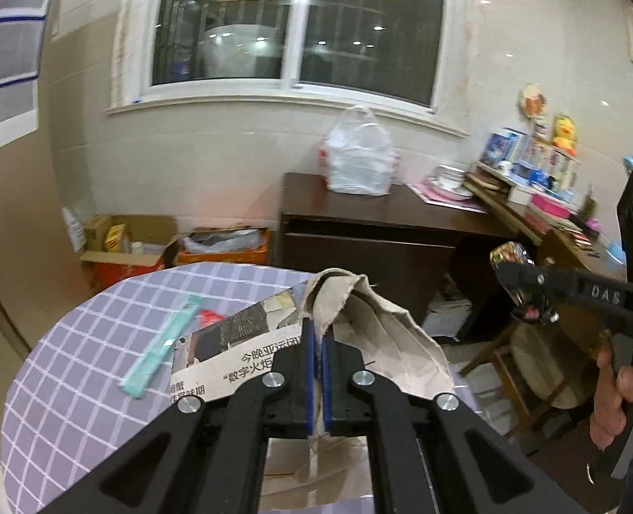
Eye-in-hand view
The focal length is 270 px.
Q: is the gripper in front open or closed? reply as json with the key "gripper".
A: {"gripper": "closed"}
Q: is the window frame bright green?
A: no, the window frame is white.
Q: What's the depth of the wrapper @ column 510, row 253 in this frame (centimetres)? Just the number.
A: 18.1
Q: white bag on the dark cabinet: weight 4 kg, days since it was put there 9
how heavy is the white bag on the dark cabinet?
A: 4 kg
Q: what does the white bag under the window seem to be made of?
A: thin plastic
Q: Estimate depth: point column 358, row 428. [centimetres] Just the number.
A: 6.5
Q: Is point column 414, row 160 less than 200 centimeters from the camera? Answer yes or no.
A: yes
